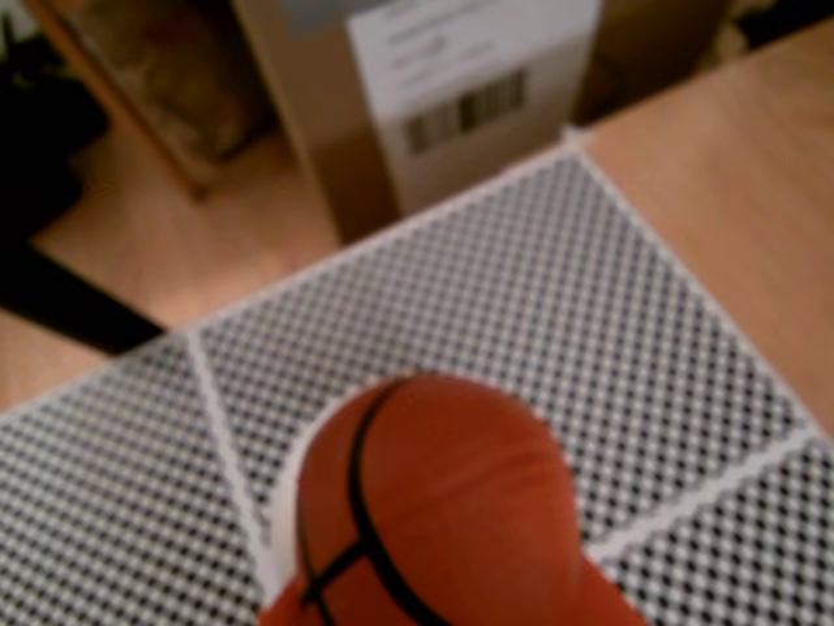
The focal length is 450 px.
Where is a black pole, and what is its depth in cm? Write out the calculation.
Location: (39, 290)
Opposite edges: (55, 330), (85, 282)
Size in the image = sqrt((85 - 55)**2 + (330 - 282)**2) = 57 px
True size ~ 2.8 cm
Depth = focal length * true size / size in the image = 450 * 2.8 / 57 = 22.1 cm
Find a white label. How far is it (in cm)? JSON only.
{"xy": [471, 81], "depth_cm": 37.2}
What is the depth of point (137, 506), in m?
0.233
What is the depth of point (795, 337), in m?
0.237
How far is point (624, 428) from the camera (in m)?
0.224
